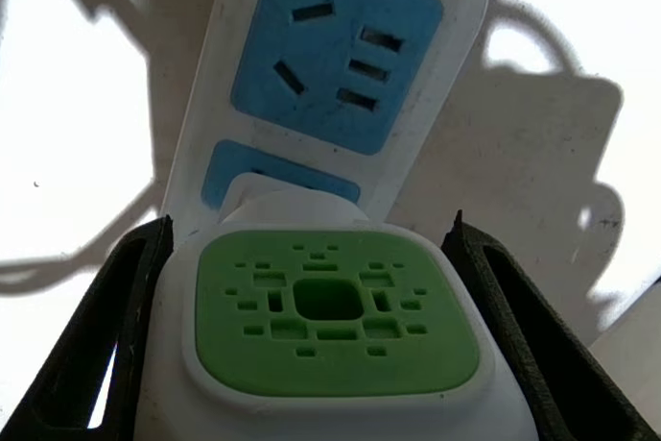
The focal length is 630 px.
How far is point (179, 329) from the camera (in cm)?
8.1
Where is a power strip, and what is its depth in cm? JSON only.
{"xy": [333, 54], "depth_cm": 13.2}
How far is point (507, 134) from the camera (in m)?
0.17
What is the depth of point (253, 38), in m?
0.13
